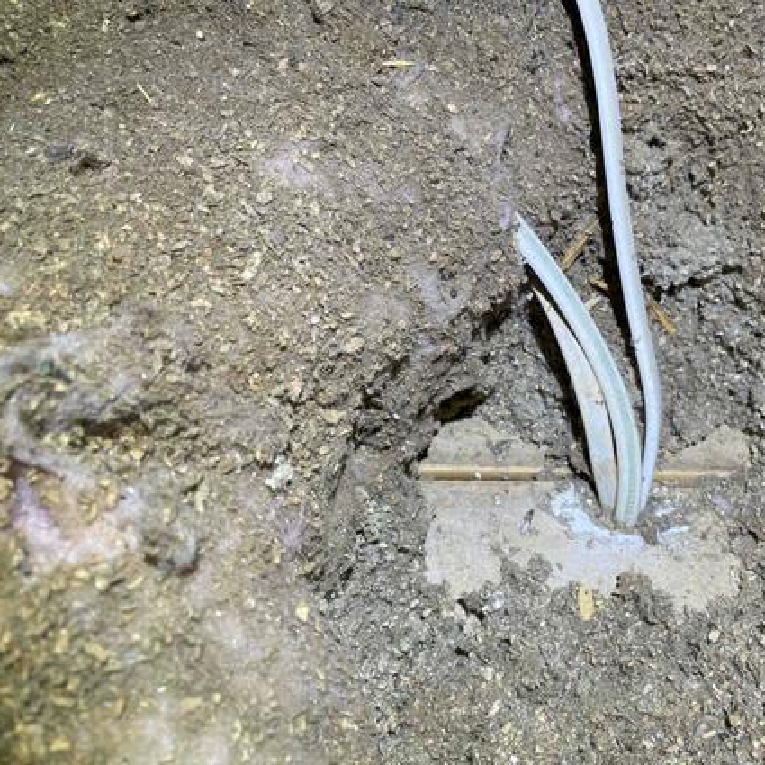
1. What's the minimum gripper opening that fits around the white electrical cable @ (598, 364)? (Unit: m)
~0.009m
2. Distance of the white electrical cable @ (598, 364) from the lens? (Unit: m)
~0.538m
